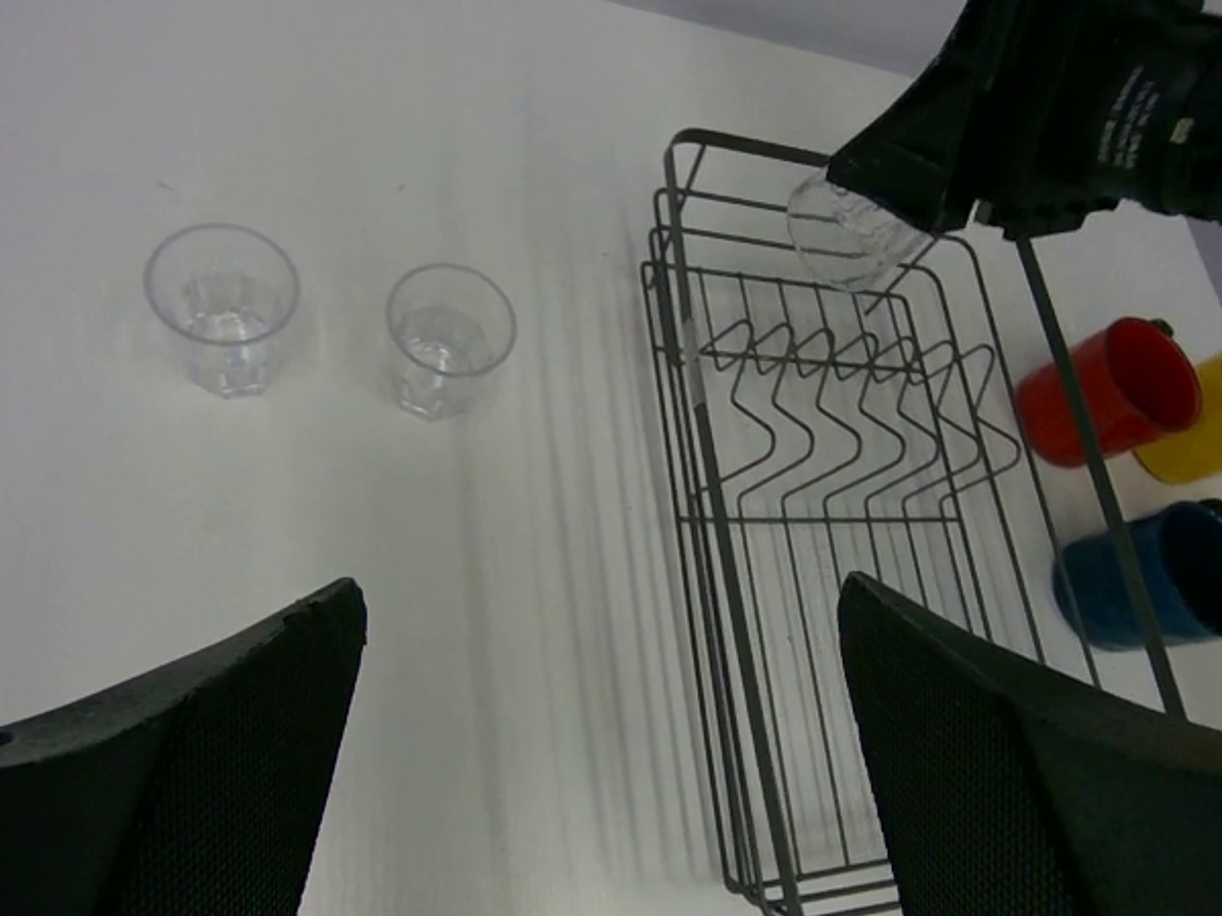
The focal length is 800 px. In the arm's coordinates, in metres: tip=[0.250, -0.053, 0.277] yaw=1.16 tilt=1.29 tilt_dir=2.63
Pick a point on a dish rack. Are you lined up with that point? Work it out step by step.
Dish rack: at (843, 439)
Where the gripper would land if it went straight down: (415, 736)
Gap right in the picture ≈ 0.265 m
Gap up in the picture ≈ 0.200 m
Picture right, in the arm's axes = (cos(yaw), sin(yaw)) = (cos(1.16), sin(1.16)) = (0.399, 0.917)
Picture up, in the arm's axes = (-sin(yaw), cos(yaw)) = (-0.917, 0.399)
Move = gap right · picture right + gap up · picture up = 0.265 · (0.399, 0.917) + 0.200 · (-0.917, 0.399) = (-0.078, 0.323) m
New position = tip + move = (0.250, -0.053) + (-0.078, 0.323) = (0.172, 0.270) m
Distance to move = √((-0.078)² + 0.323²) = 0.332 m
Lined up (within 0.02 m)? 0.332 ≥ 0.02, so no
